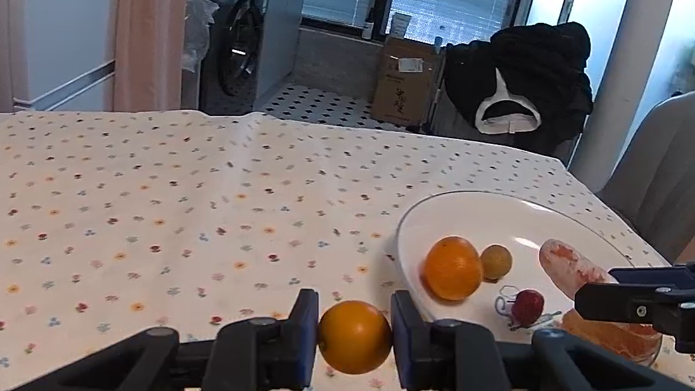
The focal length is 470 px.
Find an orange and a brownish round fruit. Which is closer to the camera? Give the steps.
Orange: pixel (353, 336), depth ≈ 12.6 cm
Brownish round fruit: pixel (497, 262), depth ≈ 33.3 cm
Compare the depths: 12.6 < 33.3
Closer to the camera: orange
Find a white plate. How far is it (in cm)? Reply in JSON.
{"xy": [487, 219], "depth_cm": 37.9}
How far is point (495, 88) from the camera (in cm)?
120.2
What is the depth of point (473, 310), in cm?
31.0
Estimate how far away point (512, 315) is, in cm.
30.4
